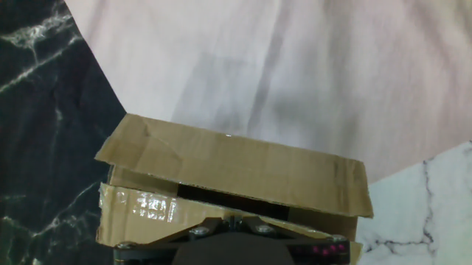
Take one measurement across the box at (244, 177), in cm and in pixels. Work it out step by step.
Real size ≈ 20.9 cm
Edges: (109, 180), (365, 175)
Size in pixels = √((365 − 109)² + (180 − 175)²) = 256 px
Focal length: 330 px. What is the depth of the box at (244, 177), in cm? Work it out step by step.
Distance = focal length × real size ÷ size in pixels = 330 × 20.9 ÷ 256 = 26.9 cm
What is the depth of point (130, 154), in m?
0.255
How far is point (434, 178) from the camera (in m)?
0.402
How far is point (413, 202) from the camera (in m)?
0.403
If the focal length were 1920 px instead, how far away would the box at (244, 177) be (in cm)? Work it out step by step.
Distance = focal length × real size ÷ size in pixels = 1920 × 20.9 ÷ 256 = 156.8 cm
